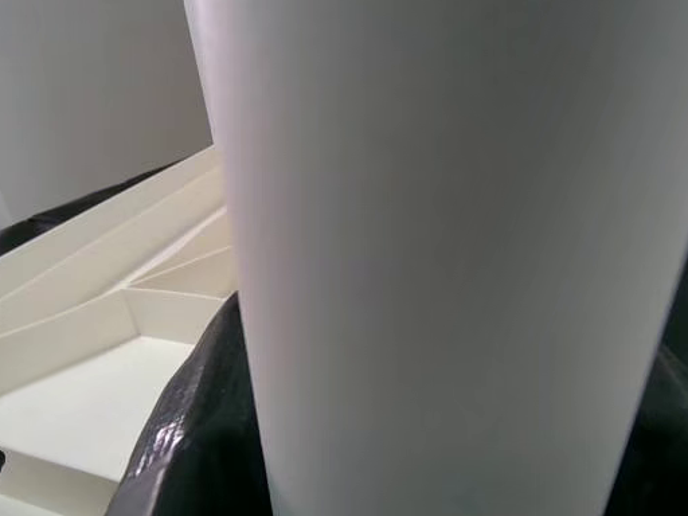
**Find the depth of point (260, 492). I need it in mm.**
60

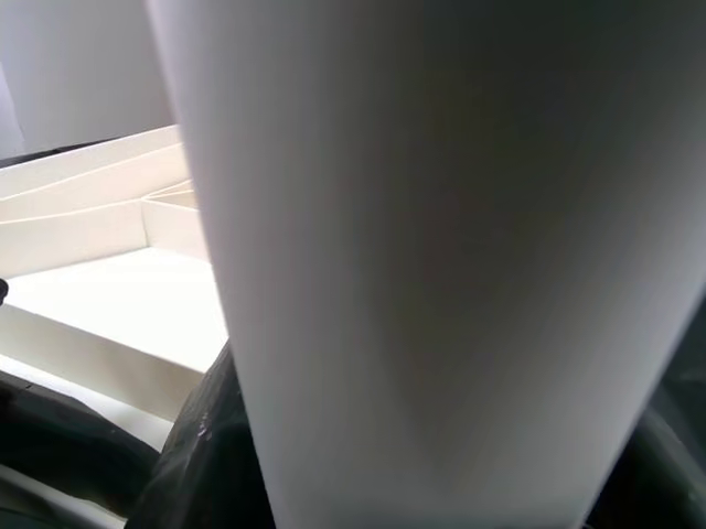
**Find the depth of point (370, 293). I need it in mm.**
50

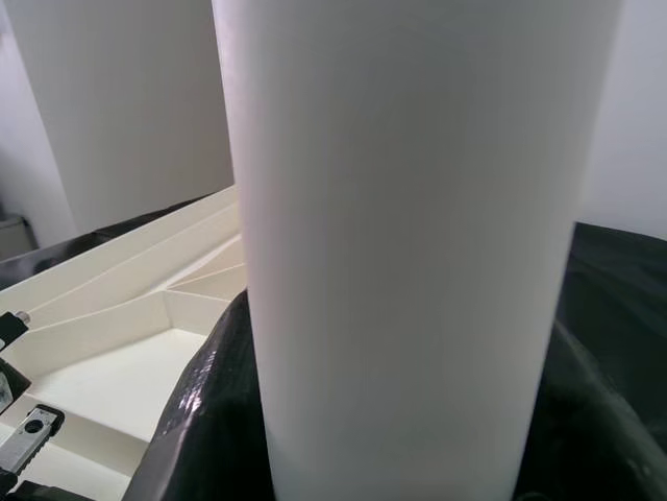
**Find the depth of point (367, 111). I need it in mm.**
41

